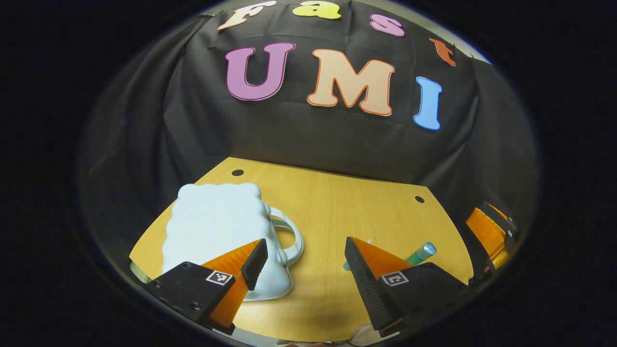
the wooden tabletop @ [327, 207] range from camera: 489 millimetres.
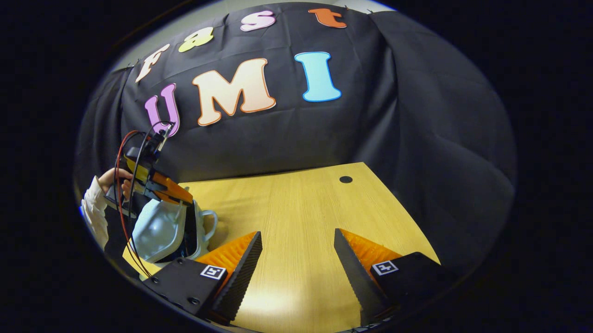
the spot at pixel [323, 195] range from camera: 529 millimetres.
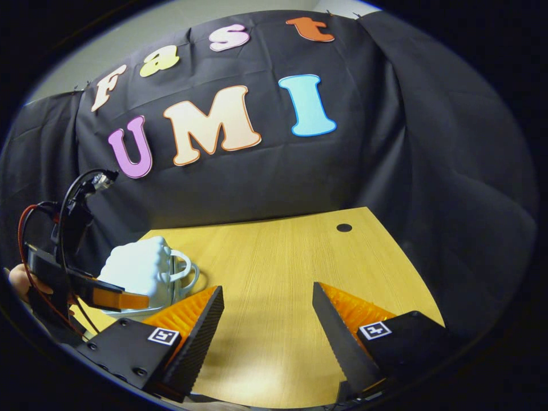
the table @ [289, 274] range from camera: 452 millimetres.
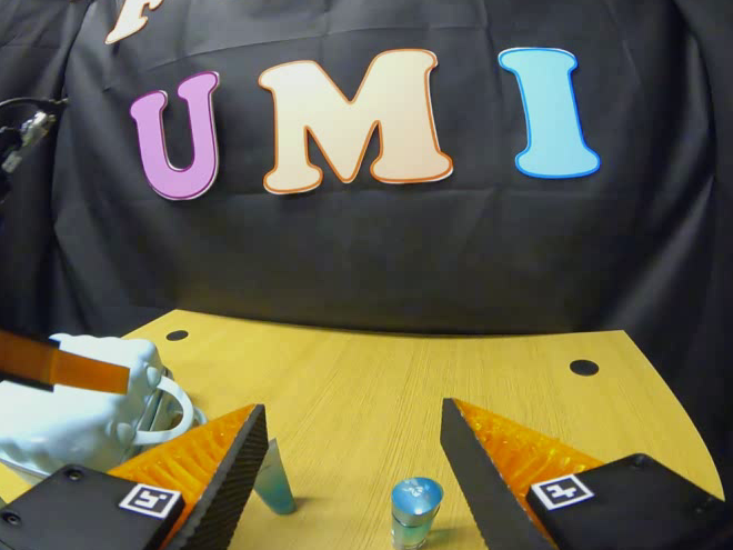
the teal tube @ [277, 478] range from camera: 276 millimetres.
